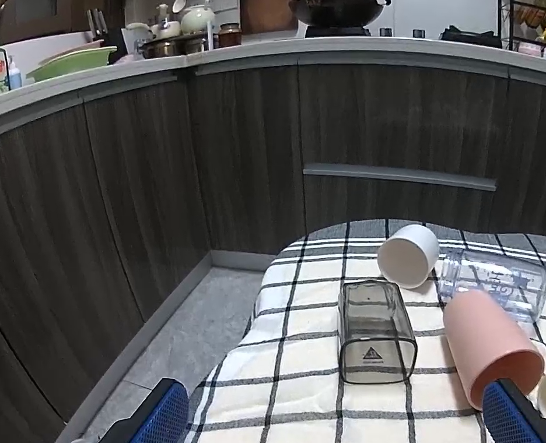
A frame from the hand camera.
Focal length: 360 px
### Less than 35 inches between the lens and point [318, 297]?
Yes

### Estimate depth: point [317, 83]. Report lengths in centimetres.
Approximately 99 centimetres.

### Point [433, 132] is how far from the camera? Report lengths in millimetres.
Somewhere near 925 millimetres.

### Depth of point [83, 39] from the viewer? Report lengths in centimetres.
Around 126 centimetres.

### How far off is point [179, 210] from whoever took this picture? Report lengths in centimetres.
The depth is 118 centimetres.

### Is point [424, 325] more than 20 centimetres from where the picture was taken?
Yes

